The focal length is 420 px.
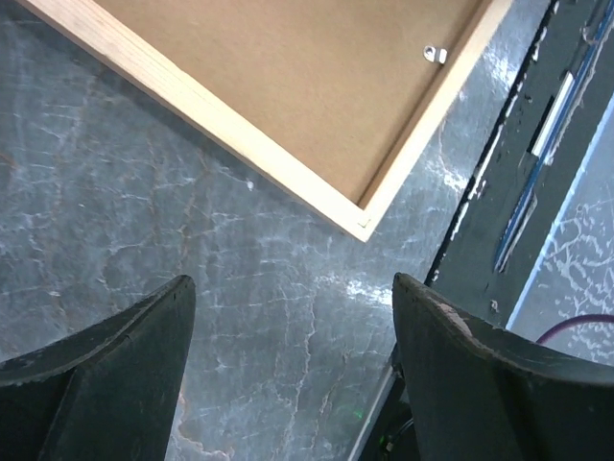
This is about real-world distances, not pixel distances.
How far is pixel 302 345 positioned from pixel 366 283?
5.9 cm

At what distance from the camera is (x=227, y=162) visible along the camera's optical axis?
0.212m

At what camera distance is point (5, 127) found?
0.162 meters

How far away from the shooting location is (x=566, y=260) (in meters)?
0.399

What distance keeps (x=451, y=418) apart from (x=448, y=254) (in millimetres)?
237

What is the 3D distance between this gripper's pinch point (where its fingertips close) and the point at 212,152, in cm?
9.2

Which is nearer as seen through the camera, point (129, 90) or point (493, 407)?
point (493, 407)

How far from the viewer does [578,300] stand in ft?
1.418

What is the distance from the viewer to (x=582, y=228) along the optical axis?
398mm

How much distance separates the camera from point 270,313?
0.818 ft

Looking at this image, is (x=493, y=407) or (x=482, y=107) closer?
(x=493, y=407)

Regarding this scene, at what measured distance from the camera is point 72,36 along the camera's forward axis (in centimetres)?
15.3

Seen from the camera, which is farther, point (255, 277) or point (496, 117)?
point (496, 117)

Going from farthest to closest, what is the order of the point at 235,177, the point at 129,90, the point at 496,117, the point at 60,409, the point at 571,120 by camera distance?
1. the point at 571,120
2. the point at 496,117
3. the point at 235,177
4. the point at 129,90
5. the point at 60,409

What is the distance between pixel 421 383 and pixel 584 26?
344mm

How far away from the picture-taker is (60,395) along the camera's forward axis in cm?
6.3

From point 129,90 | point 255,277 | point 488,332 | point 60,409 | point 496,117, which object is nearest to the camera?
point 60,409

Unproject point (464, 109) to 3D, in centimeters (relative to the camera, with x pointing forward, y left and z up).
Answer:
(28.6, -10.8, 8.3)

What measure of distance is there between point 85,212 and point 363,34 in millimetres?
166

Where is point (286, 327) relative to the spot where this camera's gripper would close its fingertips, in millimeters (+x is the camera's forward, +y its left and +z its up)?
(109, 7, -42)

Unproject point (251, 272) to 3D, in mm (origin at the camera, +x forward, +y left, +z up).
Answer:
(236, 32, -24)

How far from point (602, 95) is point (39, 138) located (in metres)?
0.417

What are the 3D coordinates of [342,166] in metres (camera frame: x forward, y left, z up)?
(0.234, -0.019, 0.036)

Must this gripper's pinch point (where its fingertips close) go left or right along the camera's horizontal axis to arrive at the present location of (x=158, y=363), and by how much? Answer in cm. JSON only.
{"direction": "left", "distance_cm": 3.3}

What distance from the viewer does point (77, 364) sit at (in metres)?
0.073

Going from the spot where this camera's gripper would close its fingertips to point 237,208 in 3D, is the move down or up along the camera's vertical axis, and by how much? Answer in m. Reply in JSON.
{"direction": "up", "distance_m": 0.031}

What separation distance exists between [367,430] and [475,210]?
190 mm
